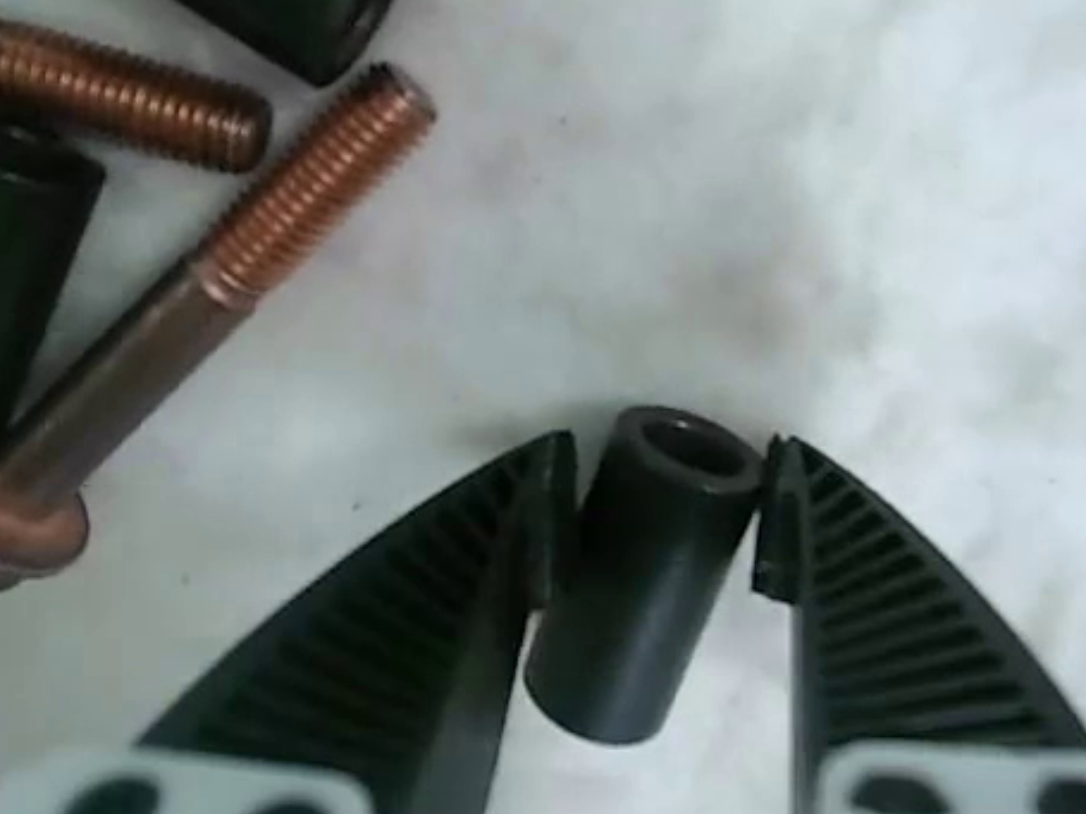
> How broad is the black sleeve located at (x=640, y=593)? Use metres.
about 0.017 m
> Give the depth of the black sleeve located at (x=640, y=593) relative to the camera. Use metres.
about 0.121 m
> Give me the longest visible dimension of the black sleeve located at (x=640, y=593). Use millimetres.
about 40 mm
